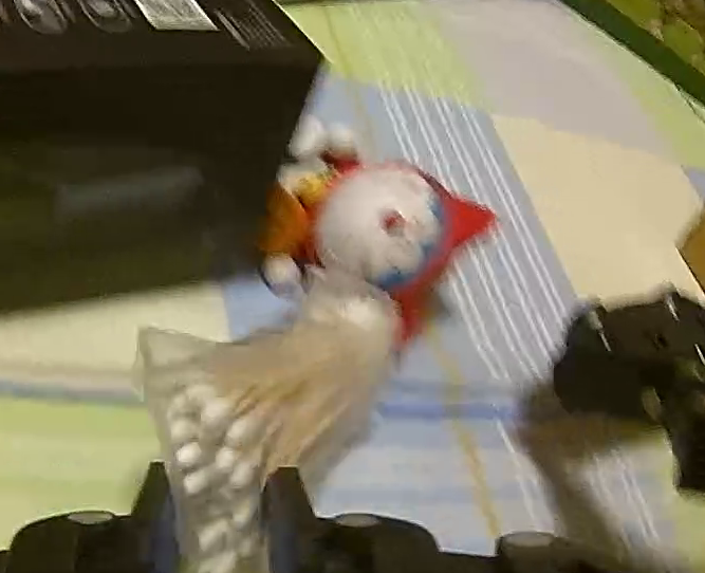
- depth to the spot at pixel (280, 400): 0.158 metres
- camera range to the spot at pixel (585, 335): 0.209 metres
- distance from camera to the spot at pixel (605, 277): 0.323 metres
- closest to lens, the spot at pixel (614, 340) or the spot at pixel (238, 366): the spot at pixel (238, 366)
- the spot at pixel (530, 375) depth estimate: 0.261 metres
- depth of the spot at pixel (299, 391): 0.162 metres
